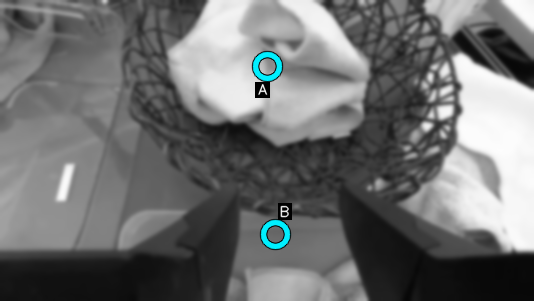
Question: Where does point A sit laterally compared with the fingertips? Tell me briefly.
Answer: About 0.010 m left.

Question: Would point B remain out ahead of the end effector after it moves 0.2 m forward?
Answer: no

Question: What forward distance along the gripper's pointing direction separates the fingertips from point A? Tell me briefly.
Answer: Approx. 0.171 m.

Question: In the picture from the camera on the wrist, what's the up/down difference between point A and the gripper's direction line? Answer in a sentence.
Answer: I'd say 0.039 m up.

